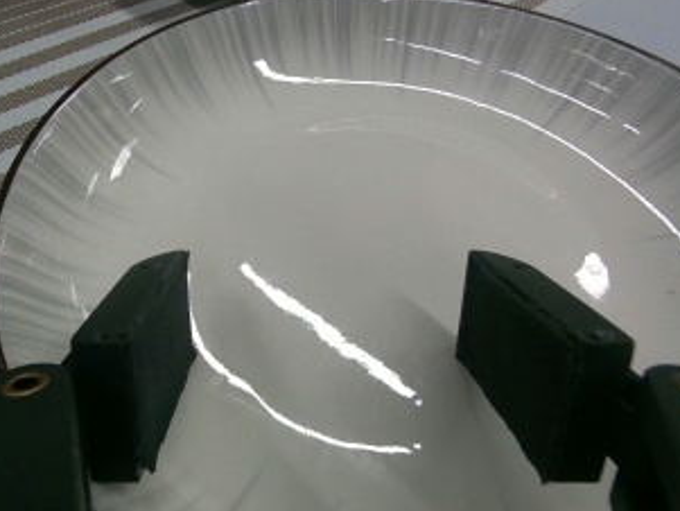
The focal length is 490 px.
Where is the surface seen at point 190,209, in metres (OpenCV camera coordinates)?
(-0.042, -0.013, 0.133)

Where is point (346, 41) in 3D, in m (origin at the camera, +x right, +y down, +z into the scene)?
(0.002, -0.073, 0.168)

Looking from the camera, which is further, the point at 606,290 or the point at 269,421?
the point at 606,290

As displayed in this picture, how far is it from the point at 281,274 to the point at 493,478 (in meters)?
0.07

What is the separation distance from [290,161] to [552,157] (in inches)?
3.11

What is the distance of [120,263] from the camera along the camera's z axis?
0.12 meters

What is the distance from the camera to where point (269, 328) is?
116mm

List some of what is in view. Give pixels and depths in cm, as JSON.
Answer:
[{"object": "plate", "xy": [373, 145], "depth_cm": 15.8}]

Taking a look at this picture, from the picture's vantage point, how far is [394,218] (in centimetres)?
14.1

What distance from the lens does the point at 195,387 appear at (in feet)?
0.33

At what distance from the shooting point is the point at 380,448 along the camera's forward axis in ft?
0.33

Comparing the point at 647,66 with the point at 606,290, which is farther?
the point at 647,66

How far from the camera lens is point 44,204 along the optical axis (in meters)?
0.10

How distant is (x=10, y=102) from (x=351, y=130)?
135 millimetres

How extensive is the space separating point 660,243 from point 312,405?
9.8cm

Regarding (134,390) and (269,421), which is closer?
(134,390)

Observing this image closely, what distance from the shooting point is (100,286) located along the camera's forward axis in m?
0.11

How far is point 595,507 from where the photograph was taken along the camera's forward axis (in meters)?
0.08
